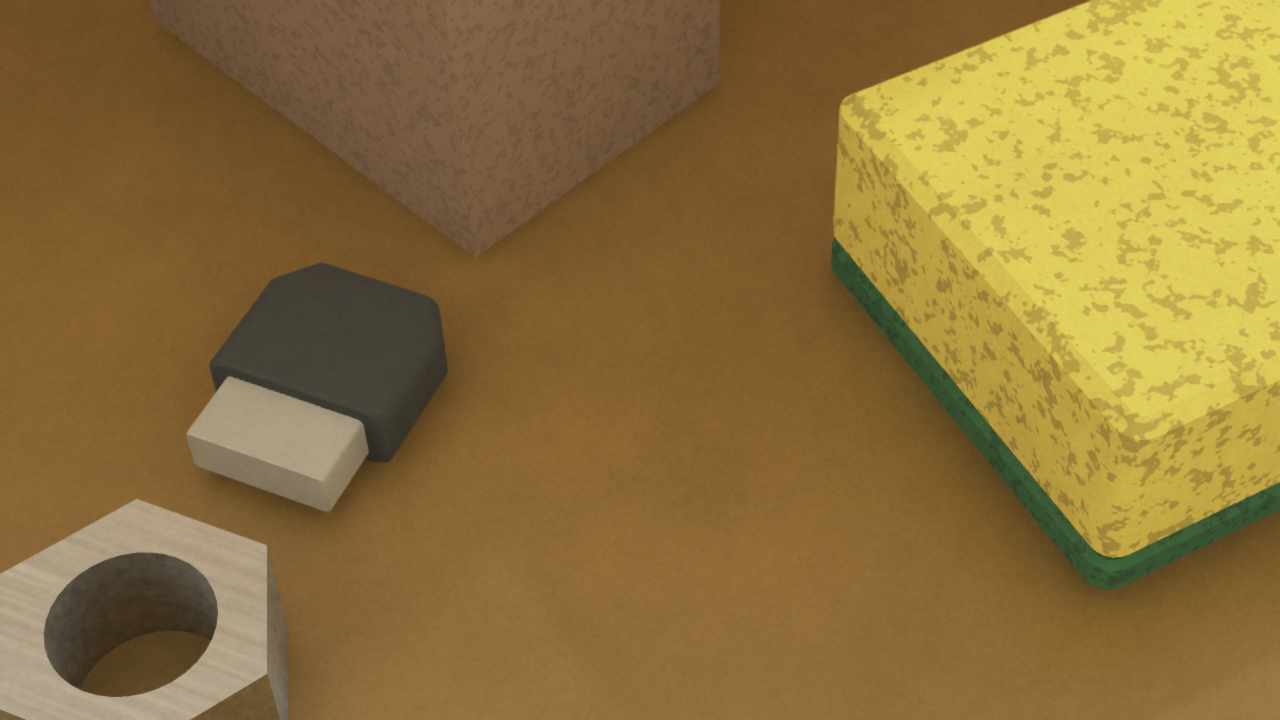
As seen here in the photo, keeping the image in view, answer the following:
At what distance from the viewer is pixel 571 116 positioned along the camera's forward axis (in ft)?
1.045

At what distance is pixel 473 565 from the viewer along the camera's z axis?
0.285 metres

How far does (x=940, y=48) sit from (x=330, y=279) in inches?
4.22

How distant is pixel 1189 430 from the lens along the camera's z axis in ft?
0.849

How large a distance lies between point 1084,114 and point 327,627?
0.119 metres

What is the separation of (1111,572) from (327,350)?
0.107 meters

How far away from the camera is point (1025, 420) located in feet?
0.911

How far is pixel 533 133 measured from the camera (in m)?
0.314

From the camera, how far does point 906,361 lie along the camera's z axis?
0.999 feet

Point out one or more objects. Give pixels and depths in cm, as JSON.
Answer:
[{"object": "plug", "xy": [319, 383], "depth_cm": 29.1}]

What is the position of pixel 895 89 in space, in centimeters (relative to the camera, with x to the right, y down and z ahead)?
(3.4, -3.6, 29.3)

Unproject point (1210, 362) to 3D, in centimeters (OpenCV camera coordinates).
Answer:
(6.8, 0.0, 26.1)

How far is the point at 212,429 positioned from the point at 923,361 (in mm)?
96

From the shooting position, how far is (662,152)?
334 millimetres

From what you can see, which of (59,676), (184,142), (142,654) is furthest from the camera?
(184,142)

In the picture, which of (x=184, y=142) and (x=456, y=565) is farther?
(x=184, y=142)

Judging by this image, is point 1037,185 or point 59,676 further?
point 1037,185

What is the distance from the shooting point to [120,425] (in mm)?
302
